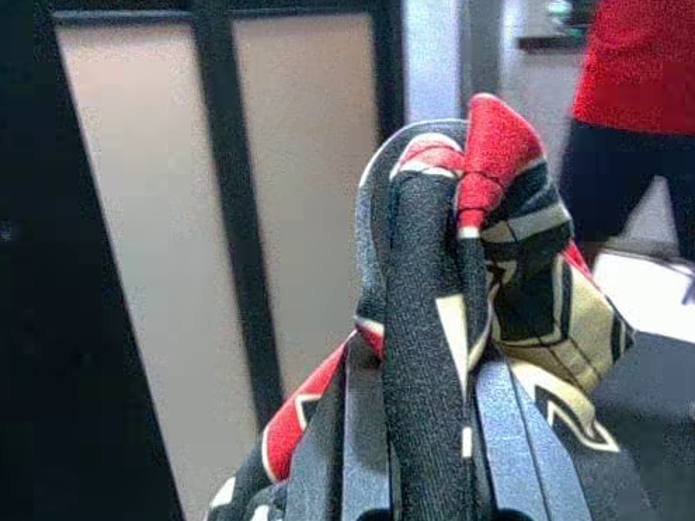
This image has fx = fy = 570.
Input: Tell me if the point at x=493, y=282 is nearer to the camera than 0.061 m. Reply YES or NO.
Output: NO
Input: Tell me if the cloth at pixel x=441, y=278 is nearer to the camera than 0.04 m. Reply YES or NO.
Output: NO
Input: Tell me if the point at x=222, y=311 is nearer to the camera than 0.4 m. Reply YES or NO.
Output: NO
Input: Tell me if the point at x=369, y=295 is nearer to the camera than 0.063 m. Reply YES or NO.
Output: NO
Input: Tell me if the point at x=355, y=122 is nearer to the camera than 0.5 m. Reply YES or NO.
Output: NO
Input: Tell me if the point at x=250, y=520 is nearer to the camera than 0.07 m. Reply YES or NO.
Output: NO
